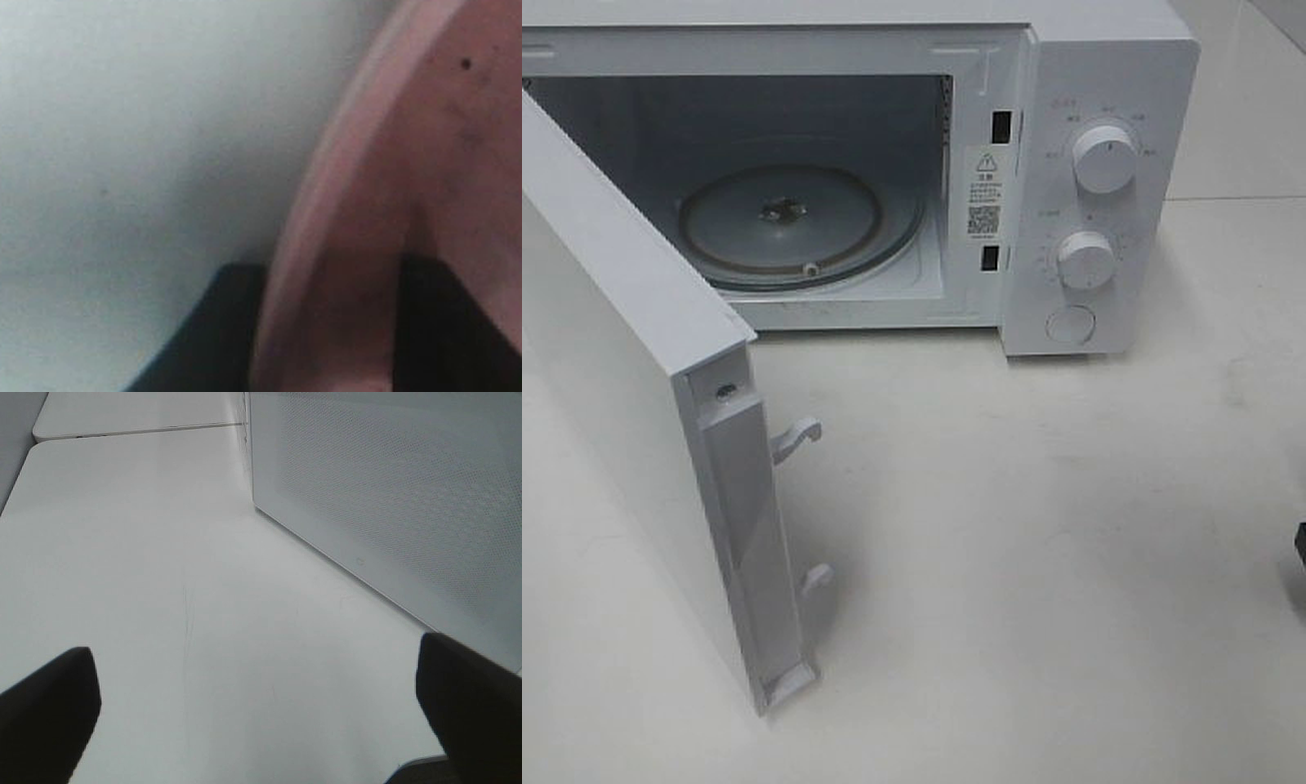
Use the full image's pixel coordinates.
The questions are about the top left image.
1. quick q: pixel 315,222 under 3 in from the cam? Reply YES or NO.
NO
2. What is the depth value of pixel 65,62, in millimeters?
112 mm
